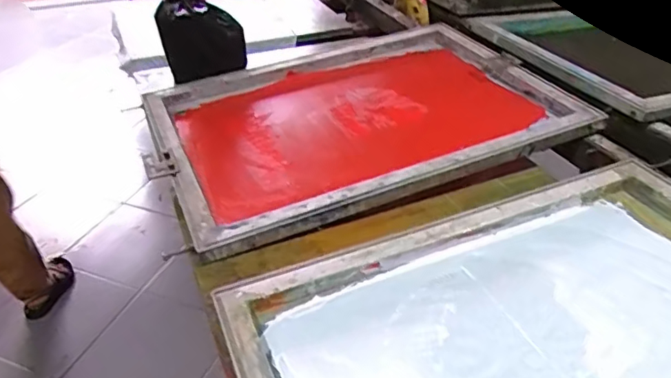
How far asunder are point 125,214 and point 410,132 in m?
1.873

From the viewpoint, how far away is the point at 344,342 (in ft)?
2.073

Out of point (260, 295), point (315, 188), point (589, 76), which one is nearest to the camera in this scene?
point (260, 295)

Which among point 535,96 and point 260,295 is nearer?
point 260,295

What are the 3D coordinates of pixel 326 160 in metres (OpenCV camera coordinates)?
(-0.016, -0.051, 0.966)

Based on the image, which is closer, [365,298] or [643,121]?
[365,298]

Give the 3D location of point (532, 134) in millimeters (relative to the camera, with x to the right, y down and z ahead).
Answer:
(334, -92, 926)

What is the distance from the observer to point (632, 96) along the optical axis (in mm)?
1061

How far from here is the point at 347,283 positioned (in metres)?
0.701

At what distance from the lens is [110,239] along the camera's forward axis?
2.277 metres

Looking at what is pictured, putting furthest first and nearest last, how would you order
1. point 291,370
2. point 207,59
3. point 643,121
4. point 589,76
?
point 207,59 → point 589,76 → point 643,121 → point 291,370

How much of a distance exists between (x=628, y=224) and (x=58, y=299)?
1920 millimetres

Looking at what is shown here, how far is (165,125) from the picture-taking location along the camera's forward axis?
1061mm

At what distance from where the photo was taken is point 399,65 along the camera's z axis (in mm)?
1252

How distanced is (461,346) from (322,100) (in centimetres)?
64.9

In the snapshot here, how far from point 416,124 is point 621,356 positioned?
0.562 m

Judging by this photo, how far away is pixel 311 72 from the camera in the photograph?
1249 millimetres

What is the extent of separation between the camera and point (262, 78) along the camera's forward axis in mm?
1252

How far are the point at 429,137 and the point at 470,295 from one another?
16.34 inches

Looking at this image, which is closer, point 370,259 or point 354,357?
point 354,357

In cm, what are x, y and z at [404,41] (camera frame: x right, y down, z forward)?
(17.2, -37.0, 136.6)

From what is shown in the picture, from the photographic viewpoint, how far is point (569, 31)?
1453 millimetres

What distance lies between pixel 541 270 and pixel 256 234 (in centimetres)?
38.6
